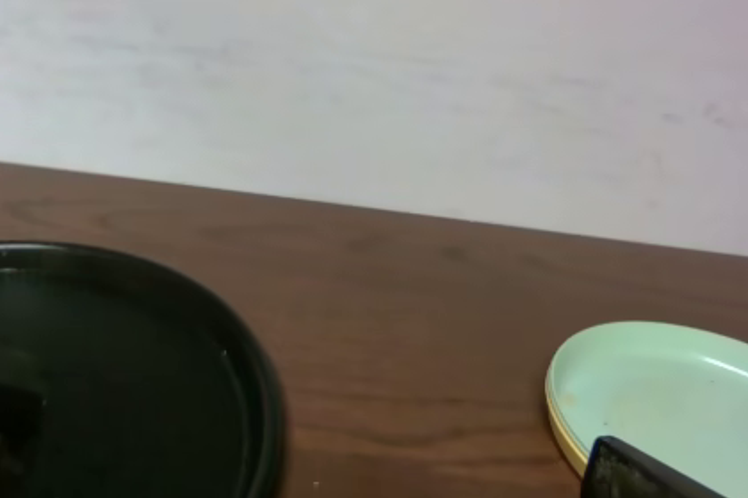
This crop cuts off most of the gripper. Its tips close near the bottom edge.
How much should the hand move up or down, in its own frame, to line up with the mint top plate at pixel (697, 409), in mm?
Down: 158 mm
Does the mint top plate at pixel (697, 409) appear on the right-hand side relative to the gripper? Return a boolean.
True
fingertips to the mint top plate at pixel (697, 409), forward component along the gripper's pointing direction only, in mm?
225 mm
